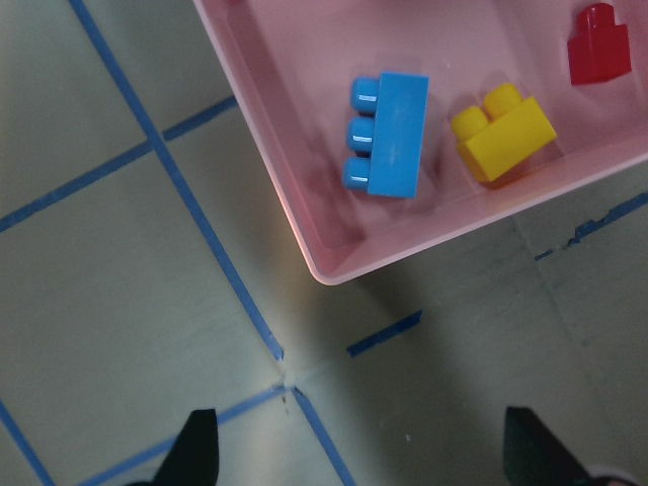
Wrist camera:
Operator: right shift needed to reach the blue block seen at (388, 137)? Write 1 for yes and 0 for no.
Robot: 1
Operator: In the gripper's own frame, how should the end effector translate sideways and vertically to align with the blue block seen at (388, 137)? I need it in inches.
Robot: Right by 1.4 in, up by 4.7 in
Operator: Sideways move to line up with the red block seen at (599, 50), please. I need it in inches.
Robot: Right by 8.2 in
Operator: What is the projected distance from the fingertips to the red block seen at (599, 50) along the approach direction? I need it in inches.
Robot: 9.3 in
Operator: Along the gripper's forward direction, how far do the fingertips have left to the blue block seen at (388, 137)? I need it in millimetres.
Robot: 225 mm
